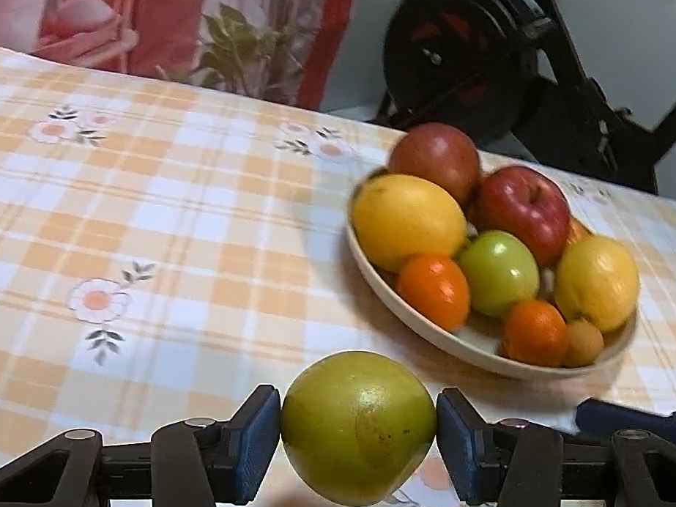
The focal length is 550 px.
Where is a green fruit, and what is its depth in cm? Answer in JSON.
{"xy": [357, 448], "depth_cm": 13.4}
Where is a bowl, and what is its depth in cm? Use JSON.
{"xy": [418, 319], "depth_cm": 25.8}
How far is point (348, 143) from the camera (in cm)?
43.8
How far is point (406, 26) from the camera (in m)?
1.405
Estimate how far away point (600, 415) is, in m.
0.222
